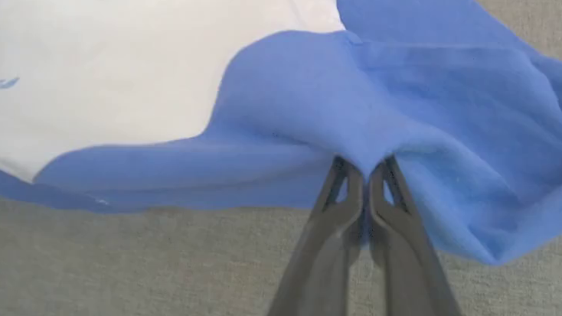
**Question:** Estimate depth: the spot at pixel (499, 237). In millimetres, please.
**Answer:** 151 millimetres

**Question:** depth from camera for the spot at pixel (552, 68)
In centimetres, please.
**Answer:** 16.2 centimetres

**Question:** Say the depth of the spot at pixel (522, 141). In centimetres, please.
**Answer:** 16.7 centimetres

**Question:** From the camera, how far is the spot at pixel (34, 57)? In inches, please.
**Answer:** 10.9 inches

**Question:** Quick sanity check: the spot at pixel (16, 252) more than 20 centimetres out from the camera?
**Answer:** yes

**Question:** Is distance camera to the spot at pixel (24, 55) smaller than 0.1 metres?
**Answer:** no

